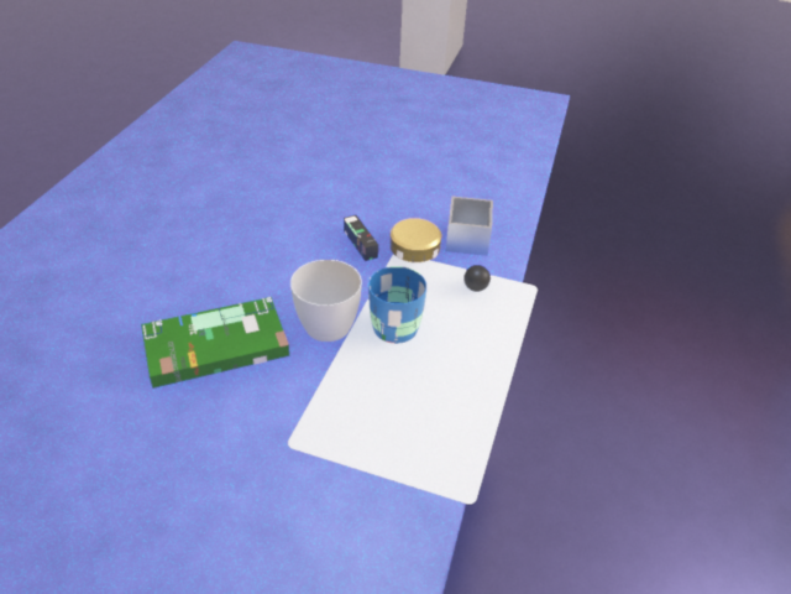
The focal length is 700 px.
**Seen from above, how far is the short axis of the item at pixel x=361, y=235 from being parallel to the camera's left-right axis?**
28 degrees

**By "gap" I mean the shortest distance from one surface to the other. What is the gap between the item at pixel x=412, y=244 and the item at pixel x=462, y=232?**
9 mm

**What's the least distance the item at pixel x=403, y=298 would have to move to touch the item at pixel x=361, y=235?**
122 mm

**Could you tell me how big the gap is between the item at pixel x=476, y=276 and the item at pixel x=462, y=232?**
67 mm

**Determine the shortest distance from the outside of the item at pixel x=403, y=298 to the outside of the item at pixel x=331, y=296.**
10 mm

